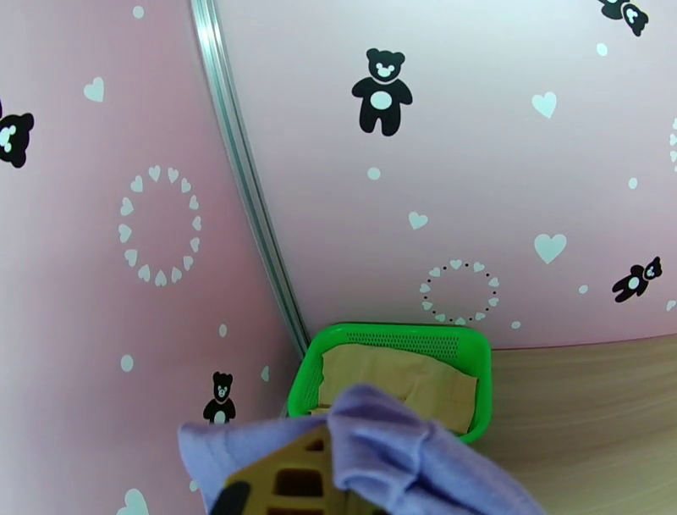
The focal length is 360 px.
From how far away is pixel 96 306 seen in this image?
0.336 m

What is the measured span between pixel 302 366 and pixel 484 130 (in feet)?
1.807

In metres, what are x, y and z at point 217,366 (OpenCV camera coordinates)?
(-0.215, 0.173, 0.564)

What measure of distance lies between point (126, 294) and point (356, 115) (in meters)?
0.435

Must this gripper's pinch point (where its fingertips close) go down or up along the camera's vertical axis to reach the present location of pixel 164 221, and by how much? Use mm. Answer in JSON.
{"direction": "up", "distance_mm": 109}

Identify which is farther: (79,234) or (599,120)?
(599,120)

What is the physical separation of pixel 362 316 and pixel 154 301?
0.476 meters

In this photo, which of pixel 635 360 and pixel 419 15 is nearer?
pixel 419 15

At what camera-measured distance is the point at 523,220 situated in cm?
57.1

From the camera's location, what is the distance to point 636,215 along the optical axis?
1.602 feet

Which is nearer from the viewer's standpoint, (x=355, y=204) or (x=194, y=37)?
(x=194, y=37)

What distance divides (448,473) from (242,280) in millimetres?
623

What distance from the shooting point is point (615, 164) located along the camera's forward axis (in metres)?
0.456

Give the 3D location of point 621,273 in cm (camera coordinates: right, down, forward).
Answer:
(58.1, 1.8, 56.3)

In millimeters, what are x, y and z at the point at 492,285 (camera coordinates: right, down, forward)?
(295, 41, 665)

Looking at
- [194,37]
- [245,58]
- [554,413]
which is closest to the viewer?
[194,37]

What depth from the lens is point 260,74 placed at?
1.737 ft

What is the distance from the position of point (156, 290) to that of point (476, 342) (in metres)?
0.584

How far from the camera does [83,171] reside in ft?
1.021

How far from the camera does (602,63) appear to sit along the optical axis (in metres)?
0.367

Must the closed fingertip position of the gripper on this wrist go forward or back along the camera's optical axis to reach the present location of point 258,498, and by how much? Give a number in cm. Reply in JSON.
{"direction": "back", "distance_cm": 3.4}

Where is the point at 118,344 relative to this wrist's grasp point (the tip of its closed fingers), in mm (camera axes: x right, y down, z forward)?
(-283, 51, 275)

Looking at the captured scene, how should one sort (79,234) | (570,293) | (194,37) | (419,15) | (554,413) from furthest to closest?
(570,293)
(554,413)
(194,37)
(419,15)
(79,234)

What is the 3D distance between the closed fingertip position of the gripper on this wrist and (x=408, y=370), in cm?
63.6

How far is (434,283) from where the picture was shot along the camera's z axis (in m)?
0.696

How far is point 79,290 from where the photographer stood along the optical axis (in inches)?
12.31

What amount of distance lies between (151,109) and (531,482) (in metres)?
0.860
